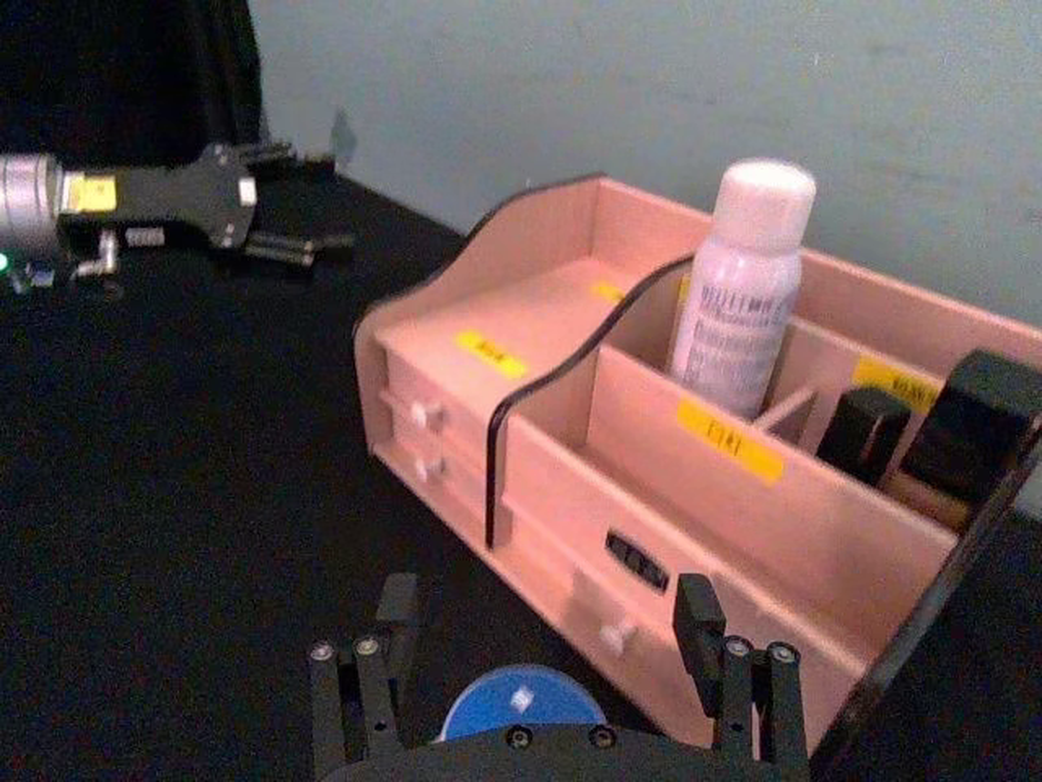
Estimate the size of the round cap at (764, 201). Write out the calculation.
Actual span: about 3.8 cm
Edge pixels: (751, 249), (776, 159)
Span in the image = sqrt((776 - 751)^2 + (249 - 159)^2) = 93 px
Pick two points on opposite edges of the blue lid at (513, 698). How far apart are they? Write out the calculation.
Actual span: about 4.5 cm
Edge pixels: (453, 705), (587, 691)
Span in the image = sqrt((587 - 453)^2 + (705 - 691)^2) = 135 px
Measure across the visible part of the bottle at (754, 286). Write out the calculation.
Actual span: about 4.3 cm
Edge pixels: (692, 267), (794, 299)
Span in the image = sqrt((794 - 692)^2 + (299 - 267)^2) = 107 px
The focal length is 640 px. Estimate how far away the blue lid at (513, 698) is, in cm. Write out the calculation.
Distance = focal length * actual span / span in the image = 640 * 4.5 / 135 = 21.3 cm
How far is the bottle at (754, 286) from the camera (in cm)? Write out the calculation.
Distance = focal length * actual span / span in the image = 640 * 4.3 / 107 = 25.7 cm
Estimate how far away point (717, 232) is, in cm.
25.7
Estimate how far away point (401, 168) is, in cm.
73.7
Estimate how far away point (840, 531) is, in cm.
23.6
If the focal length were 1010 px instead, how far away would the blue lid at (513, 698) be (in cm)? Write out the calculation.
Distance = focal length * actual span / span in the image = 1010 * 4.5 / 135 = 33.7 cm
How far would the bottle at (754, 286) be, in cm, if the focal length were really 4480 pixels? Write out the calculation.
Distance = focal length * actual span / span in the image = 4480 * 4.3 / 107 = 180.0 cm
